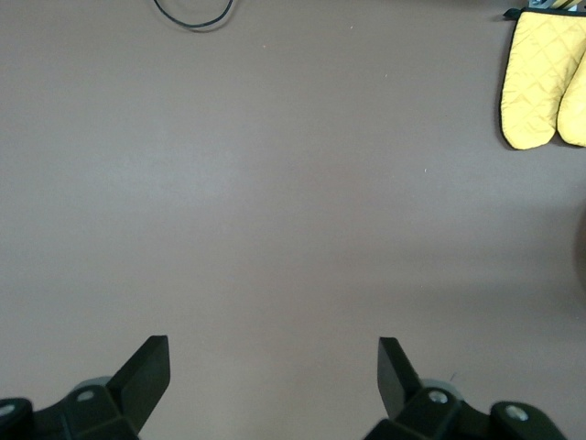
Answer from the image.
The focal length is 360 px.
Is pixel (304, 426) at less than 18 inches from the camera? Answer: no
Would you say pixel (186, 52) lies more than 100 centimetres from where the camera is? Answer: no
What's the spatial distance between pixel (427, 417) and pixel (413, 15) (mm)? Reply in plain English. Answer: The 3D distance between pixel (427, 417) and pixel (413, 15) comes to 678 millimetres.
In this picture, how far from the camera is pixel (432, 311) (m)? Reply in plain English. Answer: The estimated depth of pixel (432, 311) from the camera is 0.634 metres.
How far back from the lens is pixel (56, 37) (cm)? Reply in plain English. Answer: Pixel (56, 37) appears at a camera distance of 61.3 centimetres.
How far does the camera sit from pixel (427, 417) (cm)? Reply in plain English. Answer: The range from the camera to pixel (427, 417) is 9.6 centimetres.
